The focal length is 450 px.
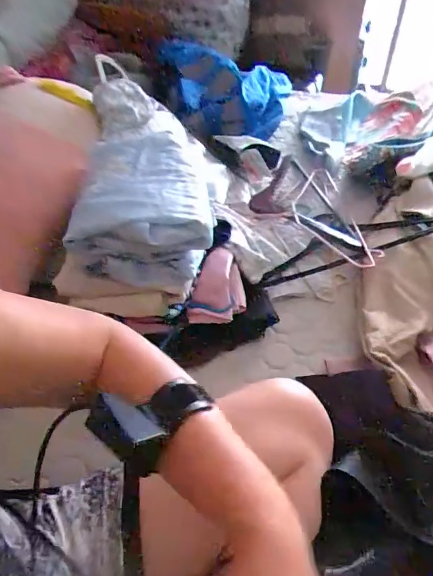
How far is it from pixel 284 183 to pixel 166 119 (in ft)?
0.981

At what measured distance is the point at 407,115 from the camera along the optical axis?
3.709 ft

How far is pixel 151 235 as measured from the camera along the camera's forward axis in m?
0.597

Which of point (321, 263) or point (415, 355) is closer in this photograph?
point (415, 355)

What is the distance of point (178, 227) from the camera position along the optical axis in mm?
602

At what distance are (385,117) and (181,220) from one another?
0.823 m

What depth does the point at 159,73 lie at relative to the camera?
1.118m

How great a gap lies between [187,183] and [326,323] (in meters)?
0.335

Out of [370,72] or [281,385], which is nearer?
[281,385]

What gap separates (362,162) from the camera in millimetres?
1003

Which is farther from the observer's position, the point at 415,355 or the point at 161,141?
the point at 161,141

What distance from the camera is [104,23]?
49.22 inches

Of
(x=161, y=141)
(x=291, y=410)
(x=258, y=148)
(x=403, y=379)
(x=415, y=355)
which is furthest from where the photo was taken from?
(x=258, y=148)

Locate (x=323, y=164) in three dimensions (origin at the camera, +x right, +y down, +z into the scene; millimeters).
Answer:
(260, -301, 1084)

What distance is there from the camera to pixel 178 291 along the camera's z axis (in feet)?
2.164

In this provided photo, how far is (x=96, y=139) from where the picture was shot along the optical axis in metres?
0.780

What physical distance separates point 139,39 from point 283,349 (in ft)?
2.885

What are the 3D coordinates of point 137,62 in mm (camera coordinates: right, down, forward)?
(-205, -590, 1164)

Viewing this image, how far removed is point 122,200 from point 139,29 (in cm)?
68.8

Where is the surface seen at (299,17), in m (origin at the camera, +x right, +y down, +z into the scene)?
(0.318, -1.037, 1.707)

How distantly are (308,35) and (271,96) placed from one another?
0.838m

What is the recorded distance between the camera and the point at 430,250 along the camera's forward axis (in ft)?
2.556

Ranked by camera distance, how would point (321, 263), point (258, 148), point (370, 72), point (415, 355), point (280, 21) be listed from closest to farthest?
point (415, 355) → point (321, 263) → point (258, 148) → point (280, 21) → point (370, 72)
